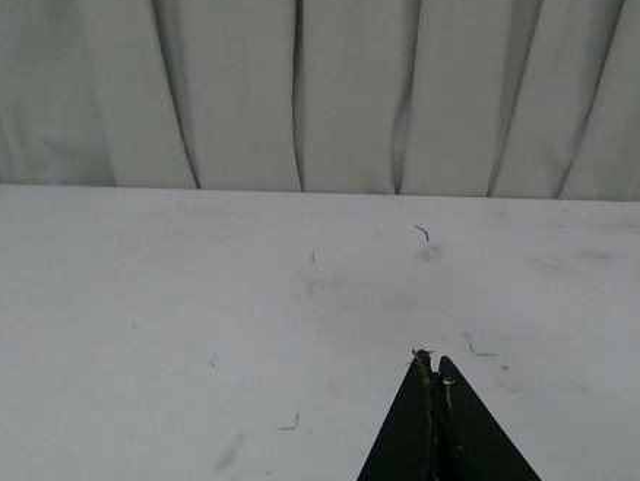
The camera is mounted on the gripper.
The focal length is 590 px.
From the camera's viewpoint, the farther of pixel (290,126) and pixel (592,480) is pixel (290,126).
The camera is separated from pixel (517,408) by 41.5 cm.
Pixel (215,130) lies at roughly 65.5 cm from the camera.
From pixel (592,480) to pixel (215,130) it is 49.6 cm.
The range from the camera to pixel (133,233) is 63.1 cm.
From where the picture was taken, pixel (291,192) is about 69.9 cm away.
